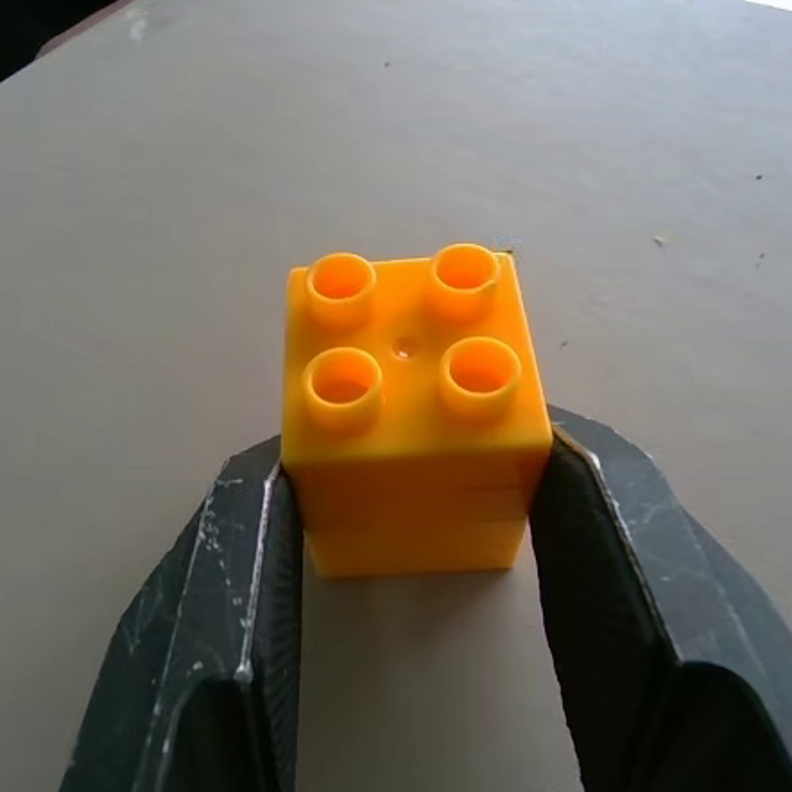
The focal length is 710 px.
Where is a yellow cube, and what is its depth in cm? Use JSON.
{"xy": [407, 411], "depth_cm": 8.5}
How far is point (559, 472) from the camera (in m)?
0.08
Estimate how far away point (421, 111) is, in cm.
19.1
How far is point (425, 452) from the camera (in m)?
0.08
